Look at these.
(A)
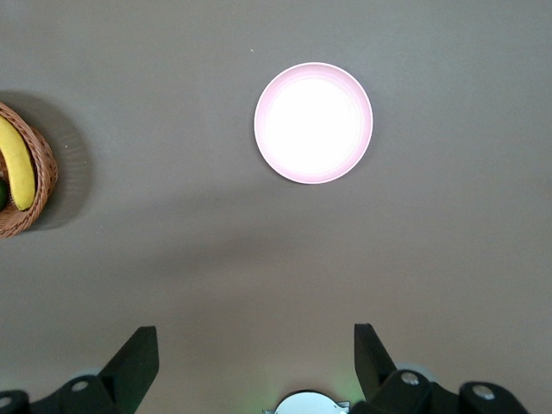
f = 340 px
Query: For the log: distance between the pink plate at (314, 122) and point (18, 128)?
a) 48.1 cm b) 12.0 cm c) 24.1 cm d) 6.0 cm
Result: a)
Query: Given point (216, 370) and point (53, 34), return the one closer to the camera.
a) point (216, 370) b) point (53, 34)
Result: b)
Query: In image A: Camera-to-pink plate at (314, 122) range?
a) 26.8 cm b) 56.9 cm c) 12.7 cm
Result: b)
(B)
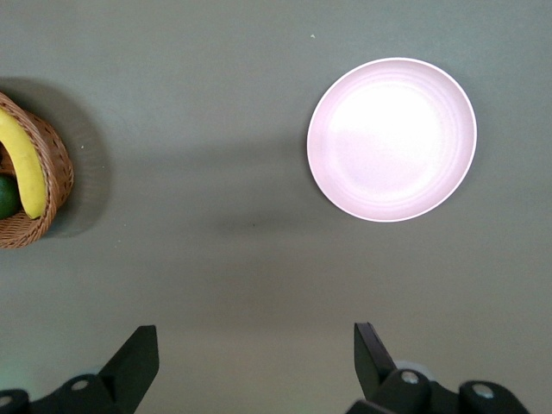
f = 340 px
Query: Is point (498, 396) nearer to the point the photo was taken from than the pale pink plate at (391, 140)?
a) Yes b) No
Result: a)
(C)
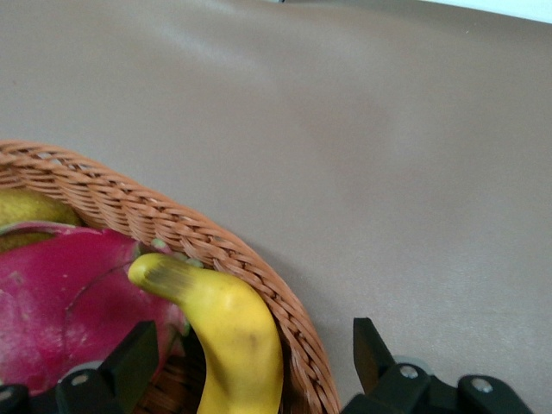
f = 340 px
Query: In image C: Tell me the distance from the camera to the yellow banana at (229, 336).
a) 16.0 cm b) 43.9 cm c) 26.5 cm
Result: a)
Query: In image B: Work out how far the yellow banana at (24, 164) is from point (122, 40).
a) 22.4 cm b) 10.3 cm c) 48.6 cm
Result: a)
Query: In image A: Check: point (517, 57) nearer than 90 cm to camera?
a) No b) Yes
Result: b)
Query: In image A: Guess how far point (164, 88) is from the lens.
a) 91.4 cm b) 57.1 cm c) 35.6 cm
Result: b)
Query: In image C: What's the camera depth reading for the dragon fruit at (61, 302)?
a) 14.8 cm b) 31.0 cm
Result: a)
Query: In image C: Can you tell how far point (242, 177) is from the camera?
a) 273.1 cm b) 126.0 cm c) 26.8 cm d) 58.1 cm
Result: c)
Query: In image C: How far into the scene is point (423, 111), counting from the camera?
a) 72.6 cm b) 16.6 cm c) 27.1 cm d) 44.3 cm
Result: c)
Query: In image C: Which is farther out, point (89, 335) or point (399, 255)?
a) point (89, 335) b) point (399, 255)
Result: b)
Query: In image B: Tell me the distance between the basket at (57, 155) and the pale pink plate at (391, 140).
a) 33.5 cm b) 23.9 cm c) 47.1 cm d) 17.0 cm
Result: c)
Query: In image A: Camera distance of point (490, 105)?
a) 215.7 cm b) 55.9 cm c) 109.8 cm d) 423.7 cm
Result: b)
